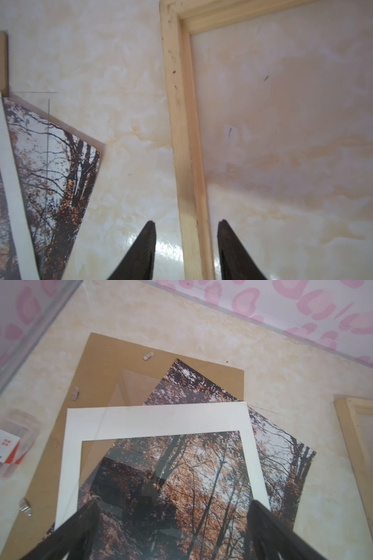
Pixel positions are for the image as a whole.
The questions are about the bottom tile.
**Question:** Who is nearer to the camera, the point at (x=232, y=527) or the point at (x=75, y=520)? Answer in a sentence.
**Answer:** That's the point at (x=75, y=520).

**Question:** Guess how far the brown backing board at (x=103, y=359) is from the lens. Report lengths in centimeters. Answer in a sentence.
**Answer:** I'd estimate 27.2 cm.

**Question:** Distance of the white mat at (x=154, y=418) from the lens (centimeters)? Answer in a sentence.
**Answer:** It's 26.1 cm away.

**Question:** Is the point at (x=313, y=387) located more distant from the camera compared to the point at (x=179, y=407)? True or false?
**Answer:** True

